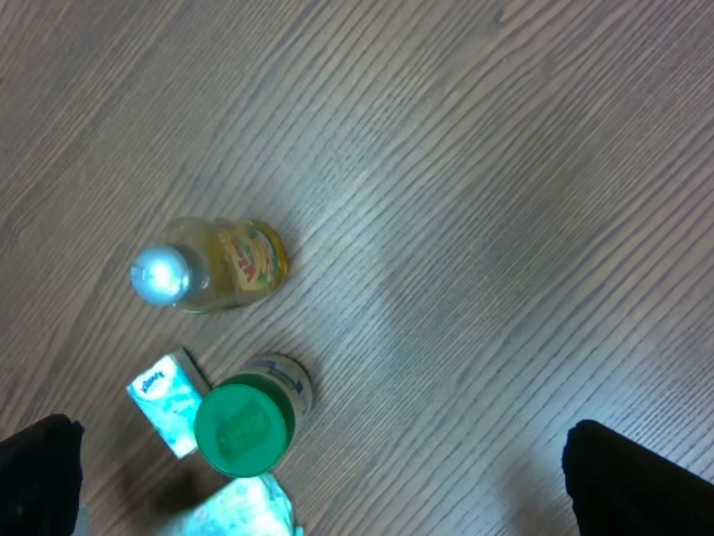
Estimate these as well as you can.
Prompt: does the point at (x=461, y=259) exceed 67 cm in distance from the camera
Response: no

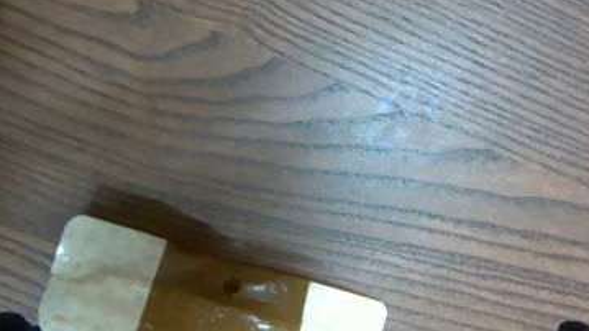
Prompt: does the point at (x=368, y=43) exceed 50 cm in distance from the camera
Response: no

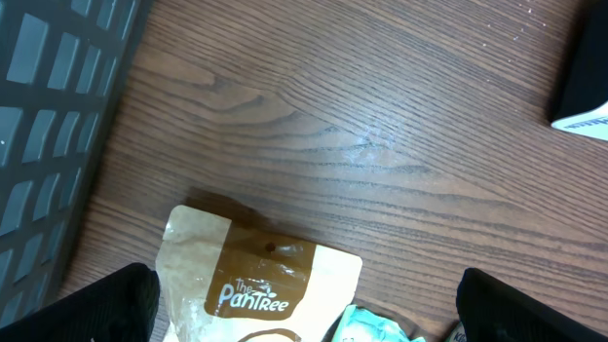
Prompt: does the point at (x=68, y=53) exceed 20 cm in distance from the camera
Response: no

